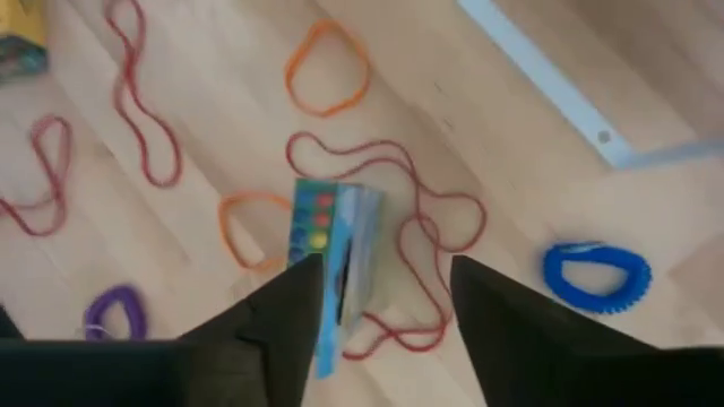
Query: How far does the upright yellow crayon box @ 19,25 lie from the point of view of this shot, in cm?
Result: I'd estimate 26.3 cm.
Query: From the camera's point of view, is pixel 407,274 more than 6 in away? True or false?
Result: true
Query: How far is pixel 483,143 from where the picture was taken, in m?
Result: That's 0.229 m.
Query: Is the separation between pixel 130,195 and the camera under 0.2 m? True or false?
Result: false
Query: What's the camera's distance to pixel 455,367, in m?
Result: The camera is 0.231 m from pixel 455,367.
